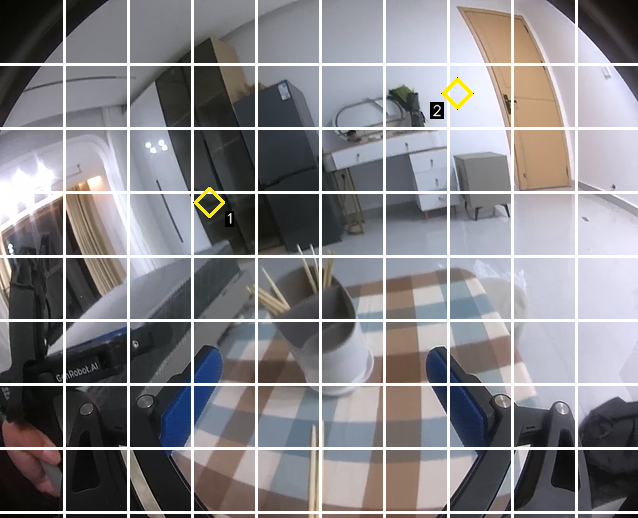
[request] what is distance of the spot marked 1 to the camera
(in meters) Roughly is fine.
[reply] 2.1m
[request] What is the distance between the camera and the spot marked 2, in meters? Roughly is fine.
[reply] 1.6m
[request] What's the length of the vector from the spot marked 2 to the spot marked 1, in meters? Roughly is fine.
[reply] 2.6m
